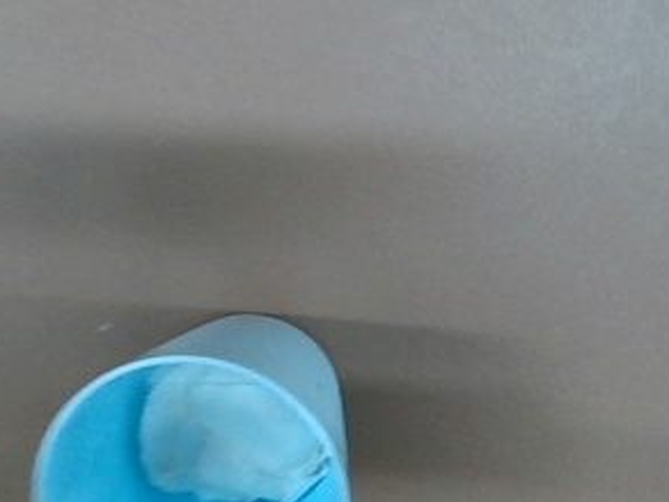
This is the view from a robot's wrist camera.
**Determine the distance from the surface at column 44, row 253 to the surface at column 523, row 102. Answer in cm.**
15.9 cm

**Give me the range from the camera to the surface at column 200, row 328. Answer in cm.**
28.4 cm

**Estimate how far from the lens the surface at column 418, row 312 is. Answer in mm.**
281 mm

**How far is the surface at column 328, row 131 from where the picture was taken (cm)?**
27.4 cm

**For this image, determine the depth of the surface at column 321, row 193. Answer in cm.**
27.8 cm

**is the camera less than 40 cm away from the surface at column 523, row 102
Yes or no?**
yes

